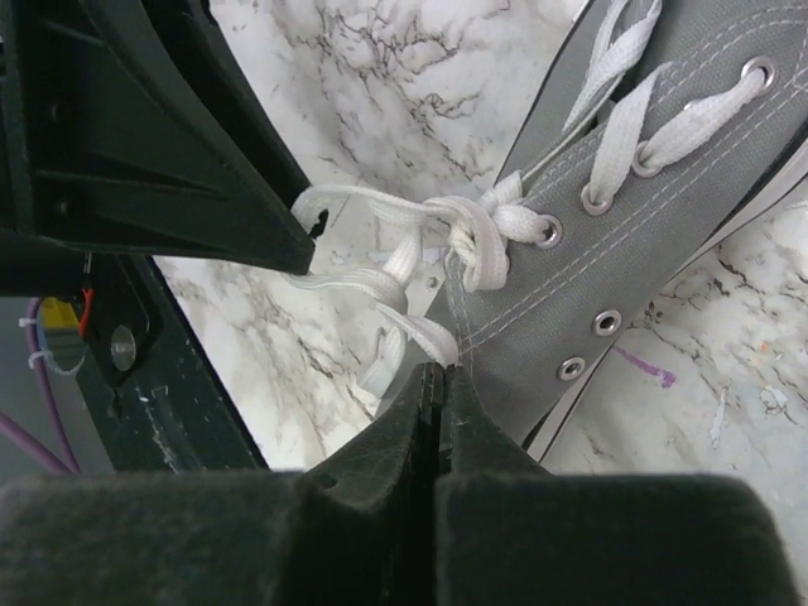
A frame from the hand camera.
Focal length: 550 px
(1) Which edge of the photo, right or left, is the shoe @ <708, 95> farther from?
Solution: Left.
(2) Was the camera aimed too far right to have the top metal eyelet @ <761, 63> centred?
Solution: No.
